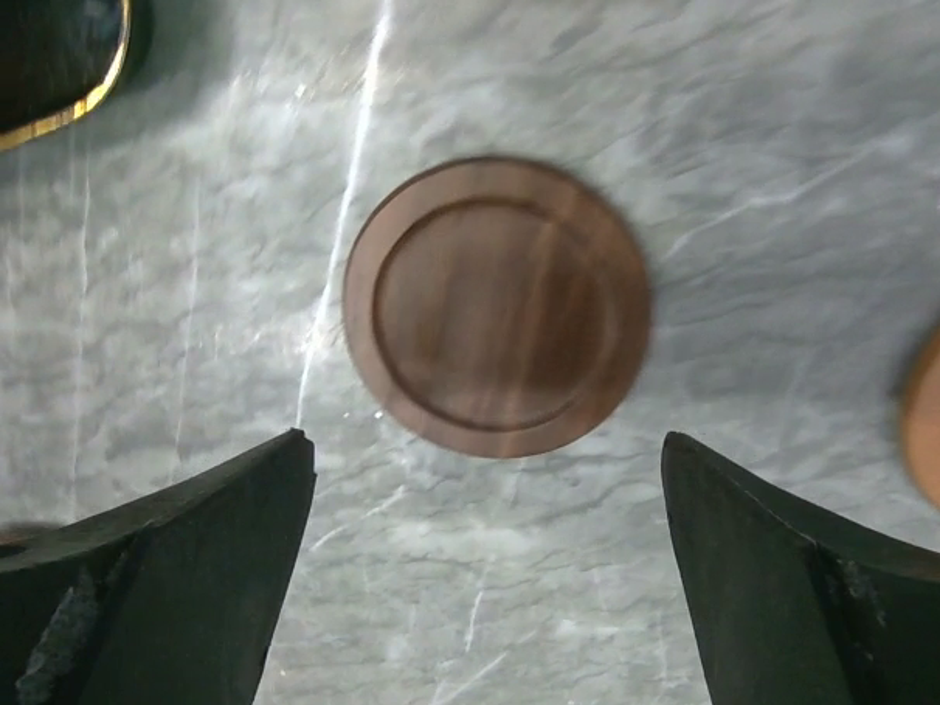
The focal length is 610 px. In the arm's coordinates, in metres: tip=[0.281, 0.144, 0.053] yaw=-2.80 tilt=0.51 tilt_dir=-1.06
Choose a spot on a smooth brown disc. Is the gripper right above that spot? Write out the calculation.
Smooth brown disc: at (498, 298)
Spot straight below the gripper: (504, 382)
Offset right in the image ≈ -0.001 m
Offset up in the image ≈ 0.027 m
Image right, in the arm's axes = (cos(yaw), sin(yaw)) = (cos(-2.80), sin(-2.80)) = (-0.942, -0.335)
Image up, in the arm's axes = (-sin(yaw), cos(yaw)) = (0.335, -0.942)
Move = offset right × image right + offset up × image up = -0.001 × (-0.942, -0.335) + 0.027 × (0.335, -0.942) = (0.010, -0.025) m
Goal = tip + move = (0.281, 0.144) + (0.010, -0.025) = (0.291, 0.119) m
Distance to move = √(0.010² + (-0.025)²) = 0.027 m
Lined up (within 0.02 m)? 0.027 ≥ 0.02, so no
